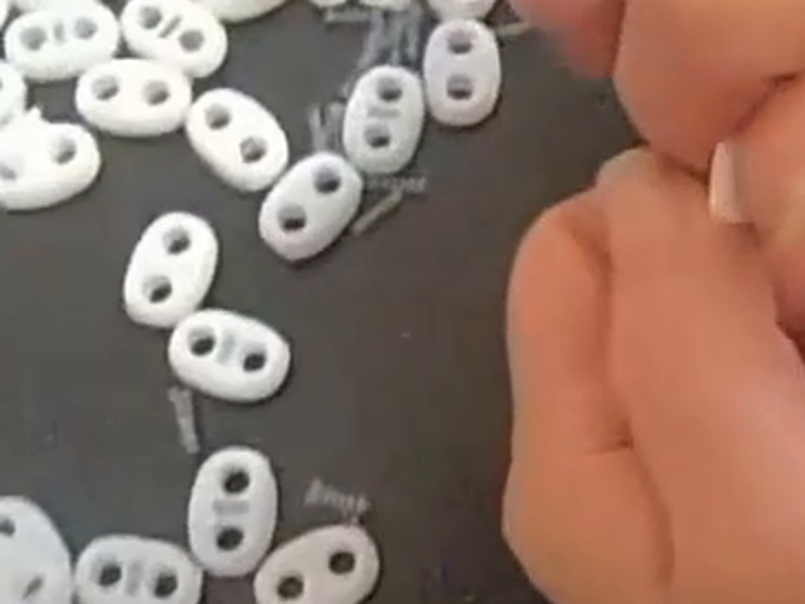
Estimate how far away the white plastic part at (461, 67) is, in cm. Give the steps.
Endpoints: (461, 19), (461, 129)
Actual size ≈ 2.2 cm
Size in pixels = 129 - 19 = 110 px
Focal length ≈ 1390 px
Depth = focal length × actual size / size in pixels = 1390 × 2.2 / 110 = 27.8 cm
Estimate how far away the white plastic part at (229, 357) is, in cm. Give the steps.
Endpoints: (166, 357), (291, 357)
Actual size ≈ 2.3 cm
Size in pixels = 291 - 166 = 125 px
Depth = focal length × actual size / size in pixels = 1390 × 2.3 / 125 = 25.6 cm
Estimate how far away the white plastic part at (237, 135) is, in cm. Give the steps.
Endpoints: (196, 99), (277, 179)
Actual size ≈ 2.2 cm
Size in pixels = √((277 - 196)² + (179 - 99)²) = 114 px
Depth = focal length × actual size / size in pixels = 1390 × 2.2 / 114 = 26.8 cm
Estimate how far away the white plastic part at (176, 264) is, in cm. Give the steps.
Endpoints: (170, 212), (170, 329)
Actual size ≈ 2.3 cm
Size in pixels = 329 - 212 = 117 px
Depth = focal length × actual size / size in pixels = 1390 × 2.3 / 117 = 27.3 cm
